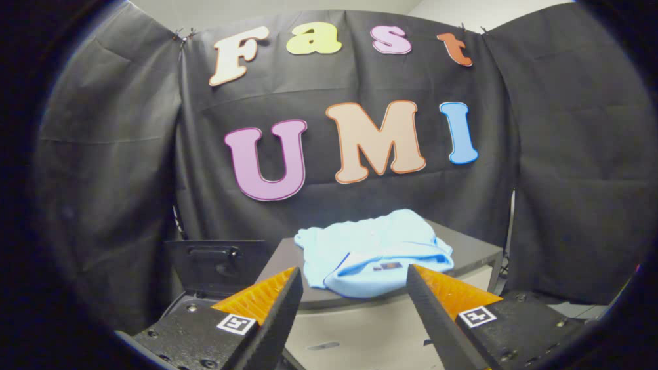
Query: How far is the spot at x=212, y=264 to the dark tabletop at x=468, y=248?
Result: 0.61 m
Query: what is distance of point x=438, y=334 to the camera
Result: 0.06 m
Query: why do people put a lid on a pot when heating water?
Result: The lid keeps heat and steam in, so the water boils faster.
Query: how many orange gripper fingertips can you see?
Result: There are two of them.
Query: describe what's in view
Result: A gripper with two fingers faces a folded light blue garment on a cabinet, with a black cloth backdrop behind it that has colorful letters spelling Fast UMI.
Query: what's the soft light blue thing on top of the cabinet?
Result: It looks like a folded piece of clothing.
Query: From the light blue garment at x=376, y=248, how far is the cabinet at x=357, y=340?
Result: 0.17 m
